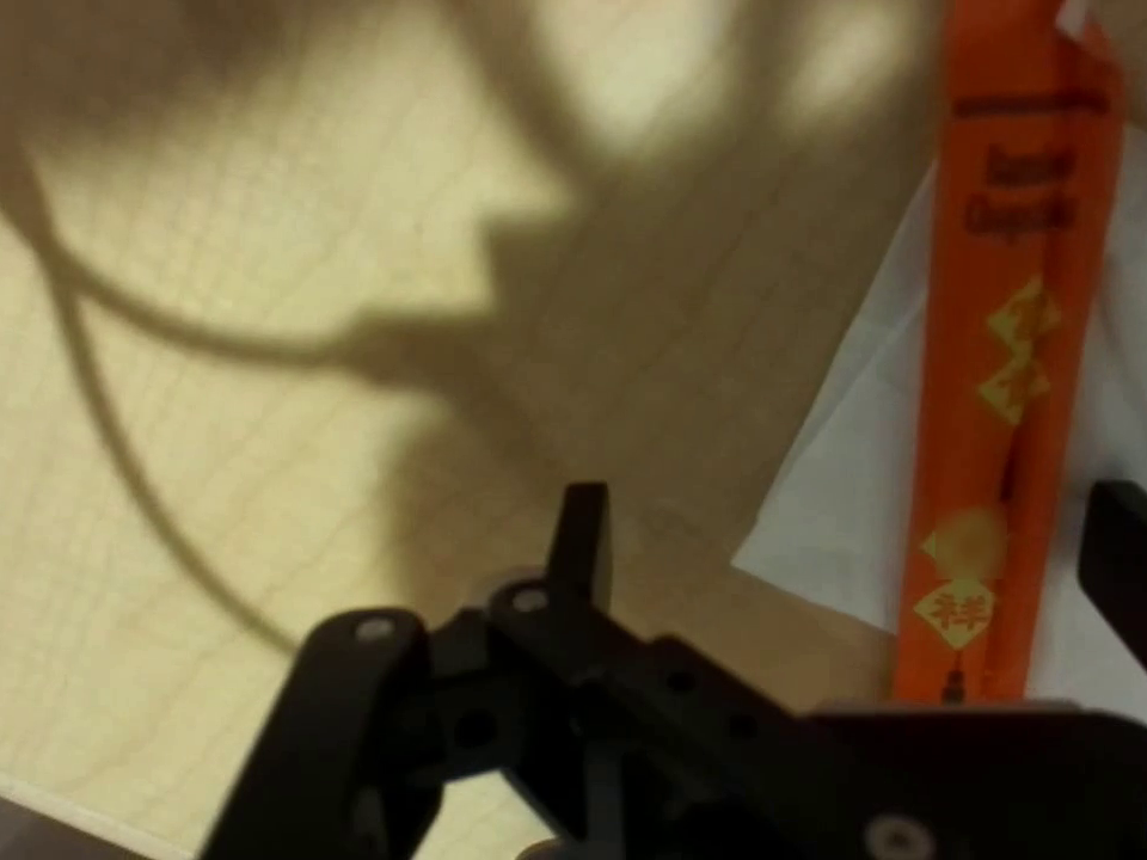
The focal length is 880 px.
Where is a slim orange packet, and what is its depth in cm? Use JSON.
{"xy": [1031, 141], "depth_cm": 12.8}
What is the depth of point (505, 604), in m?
0.11
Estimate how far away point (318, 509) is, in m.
0.18
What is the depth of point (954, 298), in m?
0.14
